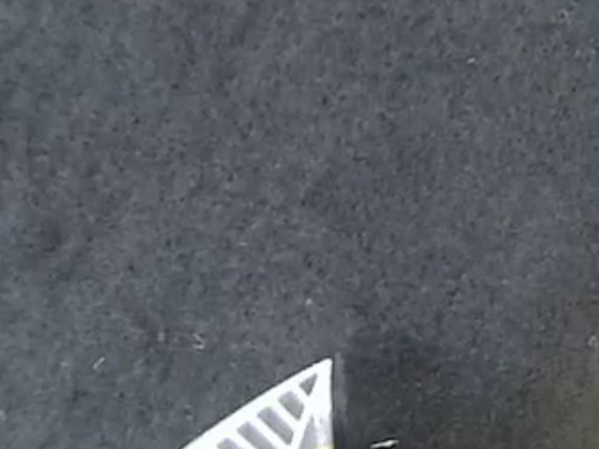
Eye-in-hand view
Give me the range from the camera to the spot at pixel column 476, row 20. A rough figure will do.
0.15 m
How far does the spot at pixel column 381, row 358 lie from the point of view of this shot? A rough figure will do.
0.14 m
Distance, the spot at pixel column 381, row 358 to the spot at pixel column 533, row 294? A rough figure will do.
0.03 m
How far is the spot at pixel column 430, row 299 from me, looking through this camera? A rough figure will do.
0.14 m
Tell me the distance between the camera and the spot at pixel column 533, row 294. A rough figure will do.
0.14 m
What's the distance from my viewpoint to the spot at pixel column 38, row 195? A rough figure will do.
0.14 m
camera to the spot at pixel column 506, row 313 distance pls
A rough figure will do.
0.14 m
